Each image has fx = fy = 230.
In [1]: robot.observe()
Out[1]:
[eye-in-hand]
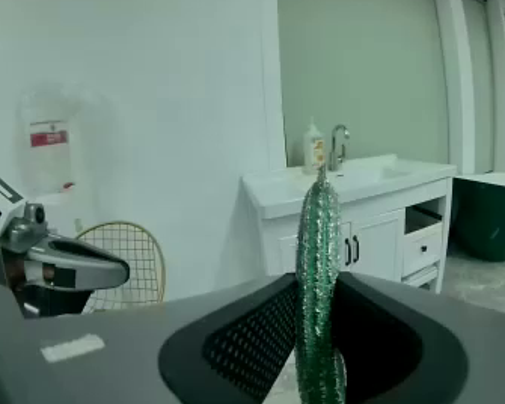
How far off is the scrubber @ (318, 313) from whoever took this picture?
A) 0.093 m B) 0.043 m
A) 0.093 m
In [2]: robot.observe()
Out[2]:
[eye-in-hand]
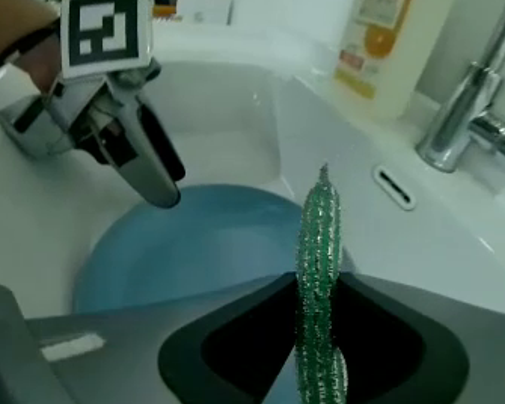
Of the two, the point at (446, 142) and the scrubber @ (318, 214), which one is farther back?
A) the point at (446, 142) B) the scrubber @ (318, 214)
A) the point at (446, 142)
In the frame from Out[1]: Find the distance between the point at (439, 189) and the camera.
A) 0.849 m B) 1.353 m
A) 0.849 m
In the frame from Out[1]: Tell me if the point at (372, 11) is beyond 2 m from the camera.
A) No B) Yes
A) No
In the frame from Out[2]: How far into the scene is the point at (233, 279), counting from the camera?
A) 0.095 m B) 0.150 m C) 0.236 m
C) 0.236 m
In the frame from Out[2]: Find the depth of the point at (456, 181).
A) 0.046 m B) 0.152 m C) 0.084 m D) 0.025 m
B) 0.152 m
